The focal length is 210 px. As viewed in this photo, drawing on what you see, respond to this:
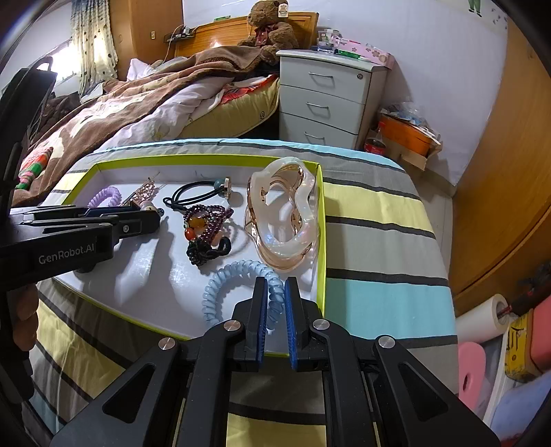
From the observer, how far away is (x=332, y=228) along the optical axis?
0.567ft

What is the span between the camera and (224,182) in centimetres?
18.7

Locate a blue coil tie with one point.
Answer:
[237, 271]

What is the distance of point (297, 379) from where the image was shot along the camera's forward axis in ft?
0.339

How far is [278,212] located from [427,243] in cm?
14.5

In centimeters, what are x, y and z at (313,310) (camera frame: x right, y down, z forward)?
(1.8, 3.6, 9.0)

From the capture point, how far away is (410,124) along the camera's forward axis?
788 millimetres

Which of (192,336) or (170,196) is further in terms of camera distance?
(170,196)

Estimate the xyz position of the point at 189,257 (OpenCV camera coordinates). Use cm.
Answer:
(-6.0, 1.9, 14.0)

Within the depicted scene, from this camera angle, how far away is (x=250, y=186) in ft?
0.459

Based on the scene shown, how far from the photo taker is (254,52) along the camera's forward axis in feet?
2.543

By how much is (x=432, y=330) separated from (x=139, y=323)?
209 millimetres

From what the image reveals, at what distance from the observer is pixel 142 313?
0.400ft

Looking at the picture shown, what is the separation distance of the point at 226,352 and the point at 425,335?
14.1 cm

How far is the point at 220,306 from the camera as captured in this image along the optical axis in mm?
130

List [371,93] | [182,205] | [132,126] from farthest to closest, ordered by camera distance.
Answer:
[371,93] → [132,126] → [182,205]

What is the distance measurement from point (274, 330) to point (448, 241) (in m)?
1.062

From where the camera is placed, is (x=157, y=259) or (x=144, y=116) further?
(x=144, y=116)
